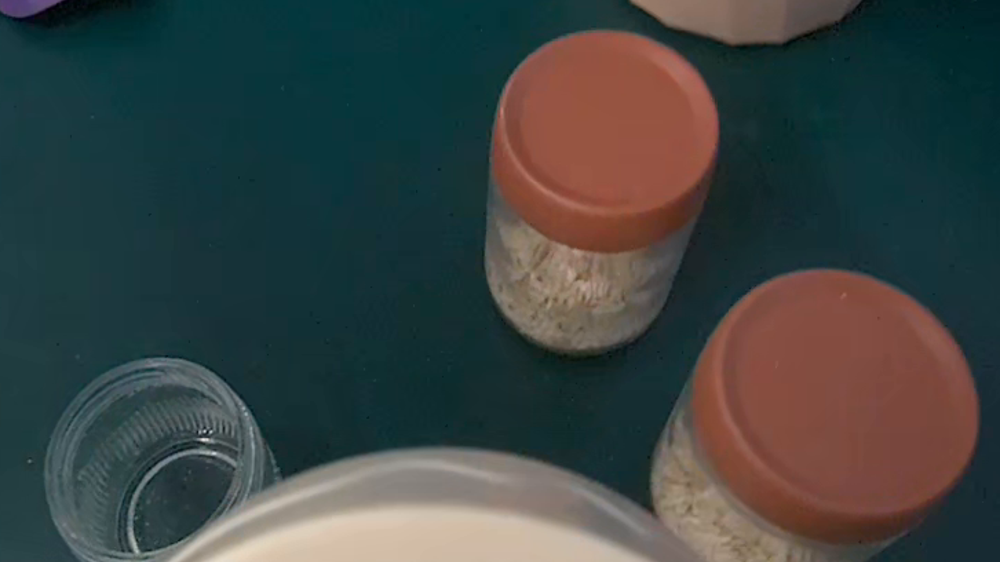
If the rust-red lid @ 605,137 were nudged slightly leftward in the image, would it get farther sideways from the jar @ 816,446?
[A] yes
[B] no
[A]
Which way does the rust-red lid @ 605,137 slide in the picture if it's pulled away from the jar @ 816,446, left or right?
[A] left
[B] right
[A]
